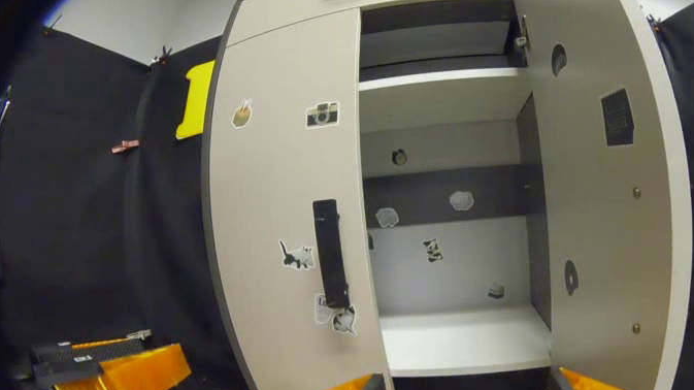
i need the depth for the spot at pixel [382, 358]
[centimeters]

Looks like 39.7 centimeters.

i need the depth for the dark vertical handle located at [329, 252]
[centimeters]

Looks like 39.9 centimeters.

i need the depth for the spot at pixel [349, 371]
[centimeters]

Looks like 41.8 centimeters.

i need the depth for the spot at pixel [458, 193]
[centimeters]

Looks like 61.2 centimeters.

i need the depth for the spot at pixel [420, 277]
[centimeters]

Looks like 63.1 centimeters.

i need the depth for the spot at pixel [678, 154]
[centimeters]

Looks like 9.7 centimeters.

